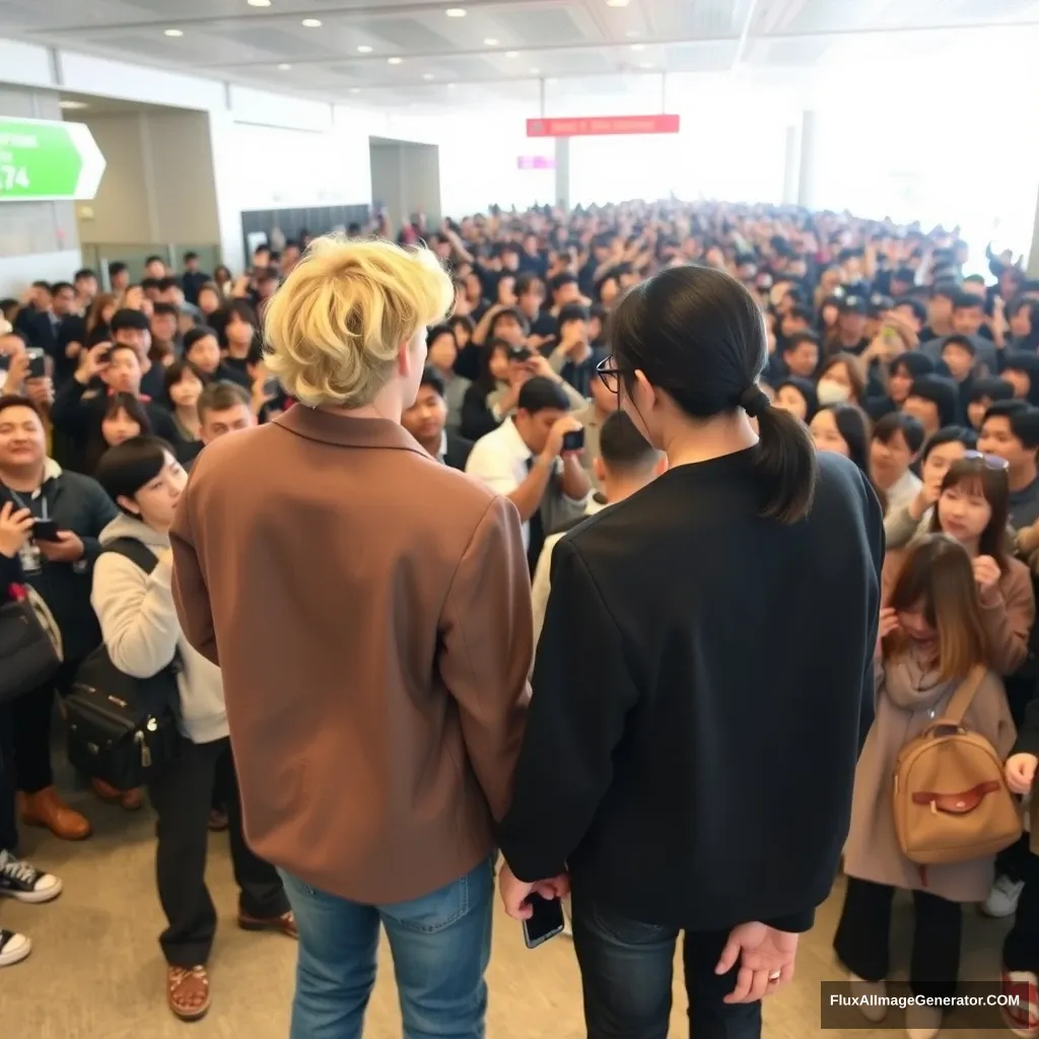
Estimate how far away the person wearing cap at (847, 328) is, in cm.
566.0
